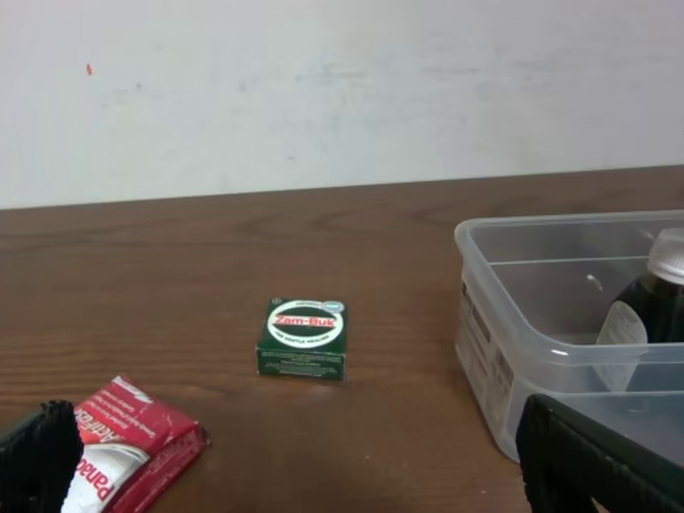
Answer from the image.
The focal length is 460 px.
Which way should the gripper move sideways to line up with the red ActiFast packet, left or right? Left
The container at 550,265 stays put; if you carried the red ActiFast packet there, would you move it right or left across the image? Right
To reach the small green Zam-Buk box at 301,349, does the red ActiFast packet need to go left or right, judging by the image? Right
For moving the small green Zam-Buk box at 301,349 to the red ActiFast packet, state the direction in the image: up or down. Down
Say whether the red ActiFast packet appears up or down from the container at 550,265 in the image. Down
